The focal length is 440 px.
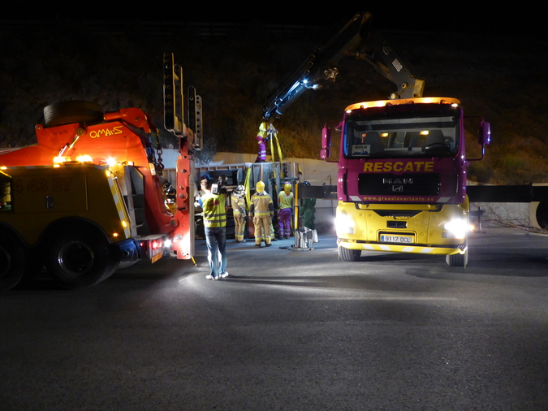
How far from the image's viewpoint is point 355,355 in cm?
397

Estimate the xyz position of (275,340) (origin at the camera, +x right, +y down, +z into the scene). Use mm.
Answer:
(16, 1368, 4406)

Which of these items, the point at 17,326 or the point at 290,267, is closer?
the point at 17,326

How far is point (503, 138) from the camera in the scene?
22.7 meters

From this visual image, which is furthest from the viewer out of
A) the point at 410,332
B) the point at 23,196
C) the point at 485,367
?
the point at 23,196

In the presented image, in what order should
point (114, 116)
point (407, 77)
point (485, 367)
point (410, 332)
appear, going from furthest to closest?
point (407, 77), point (114, 116), point (410, 332), point (485, 367)

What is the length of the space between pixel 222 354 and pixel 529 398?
2494 millimetres

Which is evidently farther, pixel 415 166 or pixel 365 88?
pixel 365 88

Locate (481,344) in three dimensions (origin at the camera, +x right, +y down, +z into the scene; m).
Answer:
(2.00, 1.34, 4.20)

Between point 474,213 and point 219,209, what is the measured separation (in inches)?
365

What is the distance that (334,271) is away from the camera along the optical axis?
25.9 ft

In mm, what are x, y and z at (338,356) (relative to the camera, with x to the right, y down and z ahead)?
(584, 1372, 3967)

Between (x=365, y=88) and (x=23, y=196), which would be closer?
(x=23, y=196)

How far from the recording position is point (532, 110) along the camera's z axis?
2481 cm

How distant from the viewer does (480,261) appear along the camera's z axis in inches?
339

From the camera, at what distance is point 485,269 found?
7875mm

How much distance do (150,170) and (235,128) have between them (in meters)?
14.1

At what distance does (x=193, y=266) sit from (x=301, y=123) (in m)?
14.5

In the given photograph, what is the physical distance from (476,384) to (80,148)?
757cm

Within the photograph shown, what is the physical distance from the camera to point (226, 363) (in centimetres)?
385

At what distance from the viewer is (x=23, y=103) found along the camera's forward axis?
21.6m

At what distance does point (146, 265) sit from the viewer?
29.1 ft

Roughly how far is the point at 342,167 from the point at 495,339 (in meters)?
4.46
